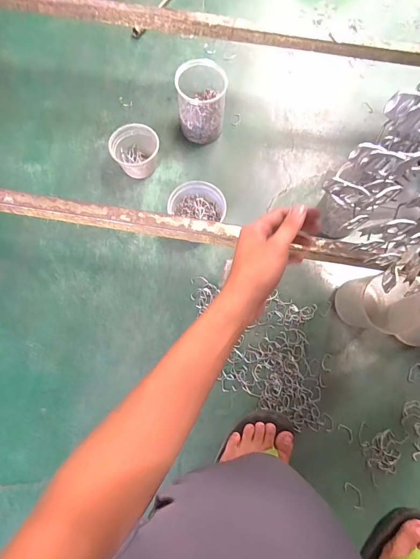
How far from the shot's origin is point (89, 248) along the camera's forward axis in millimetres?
721

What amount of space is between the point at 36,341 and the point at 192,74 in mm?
698

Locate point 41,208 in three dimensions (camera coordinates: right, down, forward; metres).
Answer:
(-0.280, -0.119, 0.566)

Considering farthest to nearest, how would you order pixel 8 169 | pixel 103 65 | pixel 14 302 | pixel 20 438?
pixel 103 65 > pixel 8 169 > pixel 14 302 > pixel 20 438

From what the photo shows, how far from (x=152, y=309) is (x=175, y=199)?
230mm

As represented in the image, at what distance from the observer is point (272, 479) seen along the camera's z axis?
0.187 meters

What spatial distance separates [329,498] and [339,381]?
0.199 m

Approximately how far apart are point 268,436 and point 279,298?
0.850ft

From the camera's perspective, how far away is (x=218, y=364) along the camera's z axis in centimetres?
35.4

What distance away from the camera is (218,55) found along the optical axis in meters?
0.881

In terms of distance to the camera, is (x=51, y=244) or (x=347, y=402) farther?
(x=51, y=244)

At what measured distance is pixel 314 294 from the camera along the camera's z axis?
70.1cm

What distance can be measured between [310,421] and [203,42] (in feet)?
3.096

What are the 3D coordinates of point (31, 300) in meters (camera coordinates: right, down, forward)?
(-0.366, 0.042, 0.699)

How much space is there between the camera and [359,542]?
563 mm

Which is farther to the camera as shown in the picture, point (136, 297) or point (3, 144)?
point (3, 144)

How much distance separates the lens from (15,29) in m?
0.858

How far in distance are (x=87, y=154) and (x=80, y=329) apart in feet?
1.325

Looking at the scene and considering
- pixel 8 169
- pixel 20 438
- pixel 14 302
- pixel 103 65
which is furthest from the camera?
pixel 103 65

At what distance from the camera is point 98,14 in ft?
2.329

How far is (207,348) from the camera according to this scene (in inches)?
13.25

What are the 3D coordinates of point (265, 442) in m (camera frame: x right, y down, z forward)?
(0.095, 0.279, 0.582)

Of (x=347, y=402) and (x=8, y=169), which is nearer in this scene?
(x=347, y=402)
